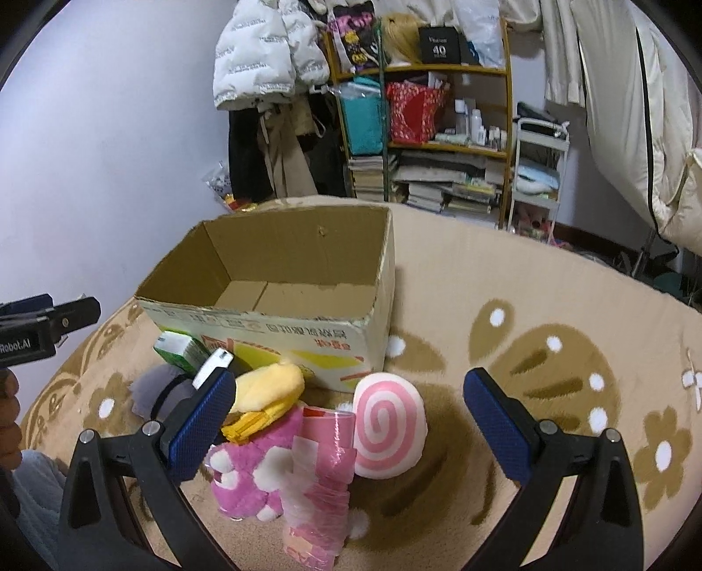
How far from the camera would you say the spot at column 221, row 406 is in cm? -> I'd estimate 8.8 centimetres.
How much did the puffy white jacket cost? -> I can't tell from a photo.
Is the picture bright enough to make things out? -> Yes, the room is well lit and most things are easy to make out.
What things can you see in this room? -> There's an open box, some soft toys and a pink packet on a patterned cover, with a puffy jacket, shelves and a small white rack behind.
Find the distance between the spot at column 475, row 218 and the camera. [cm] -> Roughly 101.3 centimetres.
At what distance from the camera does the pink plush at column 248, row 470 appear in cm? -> I'd say 16.1 centimetres.
